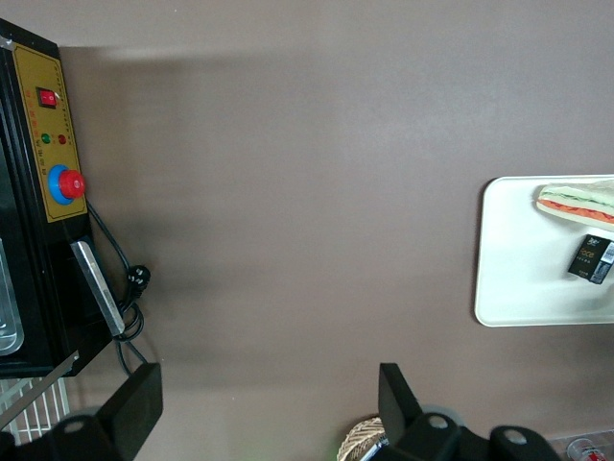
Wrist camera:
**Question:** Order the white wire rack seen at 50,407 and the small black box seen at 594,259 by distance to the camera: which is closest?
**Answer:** small black box

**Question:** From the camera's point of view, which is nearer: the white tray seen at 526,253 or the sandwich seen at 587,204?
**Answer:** sandwich

